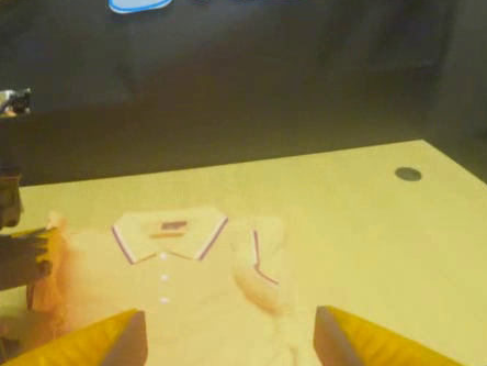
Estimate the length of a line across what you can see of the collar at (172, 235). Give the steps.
True size ~ 15.6 cm
Edges: (116, 240), (221, 231)
Size in pixels = sqrt((221 - 116)**2 + (240 - 231)**2) = 105 px
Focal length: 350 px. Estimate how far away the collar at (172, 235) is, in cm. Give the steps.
Distance = focal length * true size / size in pixels = 350 * 15.6 / 105 = 52.0 cm
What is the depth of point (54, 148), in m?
0.62
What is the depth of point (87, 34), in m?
0.52
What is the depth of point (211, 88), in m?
0.61
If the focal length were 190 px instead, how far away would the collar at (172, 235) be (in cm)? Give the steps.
Distance = focal length * true size / size in pixels = 190 * 15.6 / 105 = 28.2 cm
